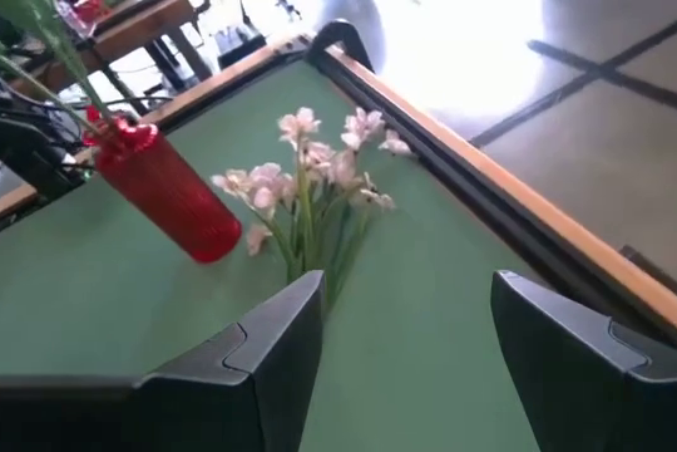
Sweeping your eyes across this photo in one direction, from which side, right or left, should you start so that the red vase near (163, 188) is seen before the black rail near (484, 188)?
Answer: left
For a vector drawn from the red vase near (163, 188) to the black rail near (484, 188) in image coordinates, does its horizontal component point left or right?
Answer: right
